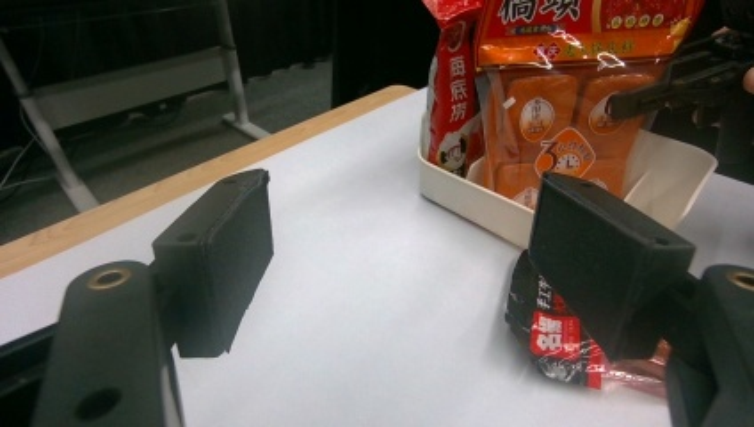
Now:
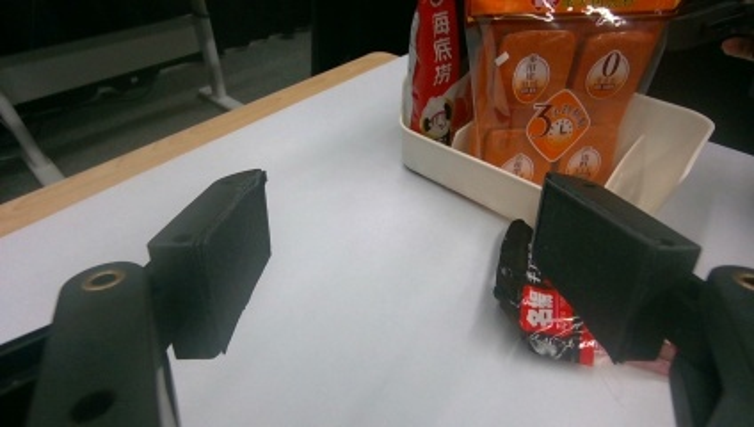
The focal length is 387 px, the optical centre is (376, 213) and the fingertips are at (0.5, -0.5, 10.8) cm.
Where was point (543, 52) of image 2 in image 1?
[546, 95]
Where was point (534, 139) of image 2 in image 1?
[542, 173]
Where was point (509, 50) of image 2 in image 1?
[515, 95]
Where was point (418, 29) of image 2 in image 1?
[436, 72]
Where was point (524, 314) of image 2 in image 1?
[534, 339]
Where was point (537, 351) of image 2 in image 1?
[548, 374]
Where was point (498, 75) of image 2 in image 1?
[506, 116]
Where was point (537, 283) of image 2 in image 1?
[547, 310]
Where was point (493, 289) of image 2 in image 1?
[504, 313]
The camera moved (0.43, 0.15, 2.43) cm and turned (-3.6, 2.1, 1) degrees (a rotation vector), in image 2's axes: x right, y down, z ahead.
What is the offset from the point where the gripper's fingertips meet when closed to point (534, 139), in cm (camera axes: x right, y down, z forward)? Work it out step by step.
Same point in image 1: (542, 173)
Lens distortion: small
Corrected for the turn = (542, 173) rotated by (3.6, -2.1, -1) degrees = (526, 146)
Shift in x = 526 - 534 = -8 px, too small to triangulate
Depth ~ 32.8 cm
Right of the camera = (x - centre x) * depth / focal length = (534 - 376) * 32.8 / 387 = 13.4 cm
Down from the camera = (y - centre y) * depth / focal length = (139 - 213) * 32.8 / 387 = -6.3 cm
From the fingertips = (right, down, depth) - fingertips = (13.4, -6.3, 32.8) - (0.5, -0.5, 10.8) = (12.9, -5.8, 22.0) cm
Between the fingers? no
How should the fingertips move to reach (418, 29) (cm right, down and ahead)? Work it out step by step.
Same point in image 1: (436, 72)
Lens distortion: small
Corrected for the turn = (436, 72) rotated by (3.6, -2.1, -1) degrees = (420, 44)
Shift in y = 44 - 29 = 15 px
Pixels from centre = 44 - 213 = -169 px
Depth = (focal length * move down - pixels from centre * move ahead) / shift = (387 * 0.15 - (-169) * 2.43) / 15 = (58.05 - (-410.67)) / 15 = 468.72 / 15 = 31.2 cm
Right of the camera = (x - centre x) * depth / focal length = (418 - 376) * 31.2 / 387 = 3.4 cm
Down from the camera = (y - centre y) * depth / focal length = (29 - 213) * 31.2 / 387 = -14.8 cm
From the fingertips = (right, down, depth) - fingertips = (3.4, -14.8, 31.2) - (0.5, -0.5, 10.8) = (2.9, -14.3, 20.4) cm
Between the fingers? no
